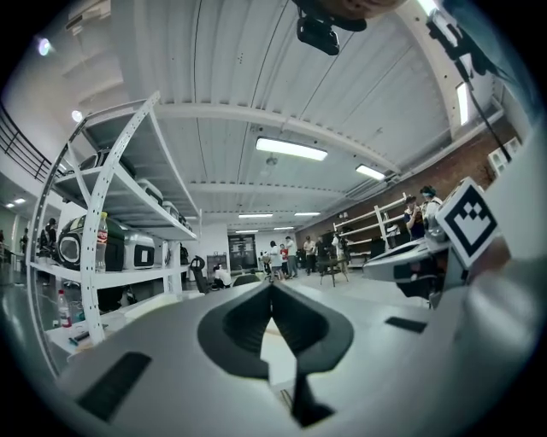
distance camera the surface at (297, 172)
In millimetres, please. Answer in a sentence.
The depth of the surface at (297, 172) is 2946 millimetres.
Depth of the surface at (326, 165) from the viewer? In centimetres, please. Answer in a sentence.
From the viewpoint of this photo, the surface at (326, 165) is 274.7 centimetres away.
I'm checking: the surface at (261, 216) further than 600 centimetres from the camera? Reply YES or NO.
NO
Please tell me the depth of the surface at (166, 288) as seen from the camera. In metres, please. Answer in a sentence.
The estimated depth of the surface at (166, 288) from the camera is 1.558 metres.
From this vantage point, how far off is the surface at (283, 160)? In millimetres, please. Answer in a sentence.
Measured from the camera, the surface at (283, 160) is 2477 millimetres away.
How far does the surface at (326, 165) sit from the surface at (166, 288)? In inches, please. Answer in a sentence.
The 3D distance between the surface at (166, 288) and the surface at (326, 165) comes to 155.8 inches.
